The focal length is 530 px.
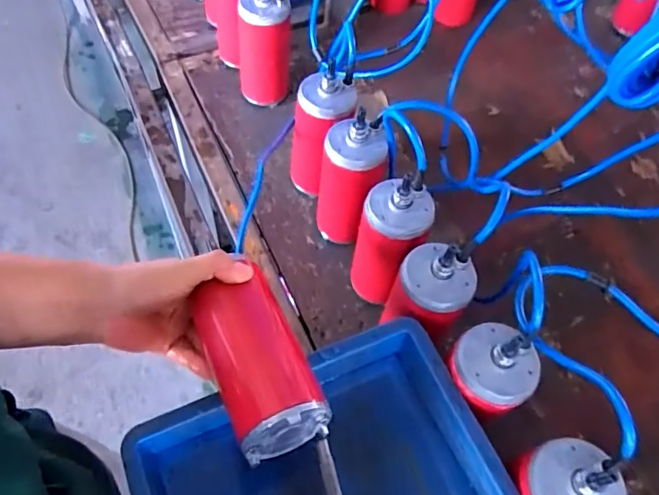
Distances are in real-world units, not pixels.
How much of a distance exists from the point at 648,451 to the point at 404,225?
1.280ft

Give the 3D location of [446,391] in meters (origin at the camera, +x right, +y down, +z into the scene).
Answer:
(0.109, 0.135, 0.501)

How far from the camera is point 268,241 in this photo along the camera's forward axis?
2.429 feet

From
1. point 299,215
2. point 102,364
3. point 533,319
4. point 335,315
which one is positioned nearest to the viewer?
point 533,319

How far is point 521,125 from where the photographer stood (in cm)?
89.7

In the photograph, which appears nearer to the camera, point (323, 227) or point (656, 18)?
point (656, 18)

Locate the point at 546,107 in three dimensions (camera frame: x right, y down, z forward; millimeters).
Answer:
(369, -238, 918)

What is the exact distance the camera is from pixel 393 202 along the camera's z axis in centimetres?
56.4

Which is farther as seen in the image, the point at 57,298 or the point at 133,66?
the point at 133,66

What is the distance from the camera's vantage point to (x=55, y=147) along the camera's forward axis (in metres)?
1.78

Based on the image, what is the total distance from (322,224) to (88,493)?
43.7cm

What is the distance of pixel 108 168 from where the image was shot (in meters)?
1.73

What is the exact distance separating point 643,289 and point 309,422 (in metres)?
0.54

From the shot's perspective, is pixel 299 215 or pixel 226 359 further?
pixel 299 215

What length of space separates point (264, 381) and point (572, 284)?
18.16 inches

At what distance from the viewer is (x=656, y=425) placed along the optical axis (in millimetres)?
638

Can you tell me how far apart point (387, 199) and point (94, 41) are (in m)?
1.98

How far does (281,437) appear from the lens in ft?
1.35

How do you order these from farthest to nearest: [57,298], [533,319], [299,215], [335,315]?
[299,215]
[335,315]
[533,319]
[57,298]

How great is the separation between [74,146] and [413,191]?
159.4 centimetres

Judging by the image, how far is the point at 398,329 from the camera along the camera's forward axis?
20.41 inches

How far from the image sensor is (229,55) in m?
0.92

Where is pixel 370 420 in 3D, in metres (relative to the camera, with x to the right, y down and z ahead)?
(0.044, 0.187, 0.573)
